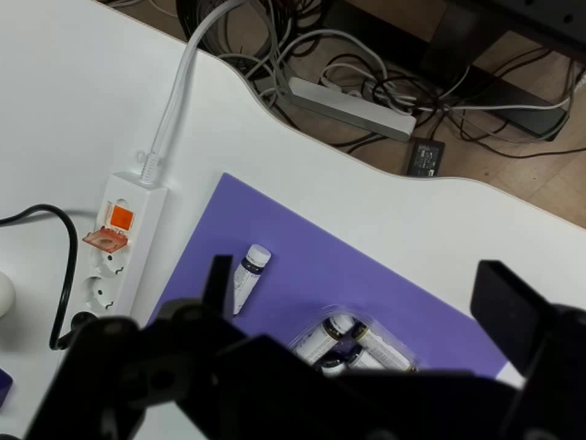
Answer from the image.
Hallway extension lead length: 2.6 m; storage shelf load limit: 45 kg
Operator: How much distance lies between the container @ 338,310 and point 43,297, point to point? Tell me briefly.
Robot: About 14in apart.
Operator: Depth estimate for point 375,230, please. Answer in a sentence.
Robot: I'd say 17in.
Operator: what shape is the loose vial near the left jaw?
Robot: Small cylinder with a round cap
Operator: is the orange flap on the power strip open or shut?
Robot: The orange flap is open.
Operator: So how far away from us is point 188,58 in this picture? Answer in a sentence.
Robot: That's 17in.
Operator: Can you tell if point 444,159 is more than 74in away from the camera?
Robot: no
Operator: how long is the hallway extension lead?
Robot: The hallway extension lead is 2.6 m long.
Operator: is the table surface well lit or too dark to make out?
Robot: Well lit
